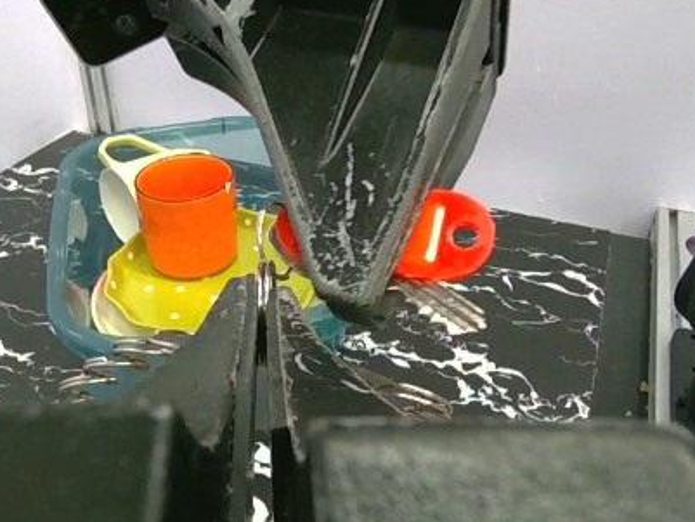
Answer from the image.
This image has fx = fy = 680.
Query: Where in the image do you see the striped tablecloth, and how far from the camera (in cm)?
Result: There isn't a striped tablecloth in this view.
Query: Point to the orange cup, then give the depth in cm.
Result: x=188, y=215, 55.3 cm
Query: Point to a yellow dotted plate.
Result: x=144, y=297
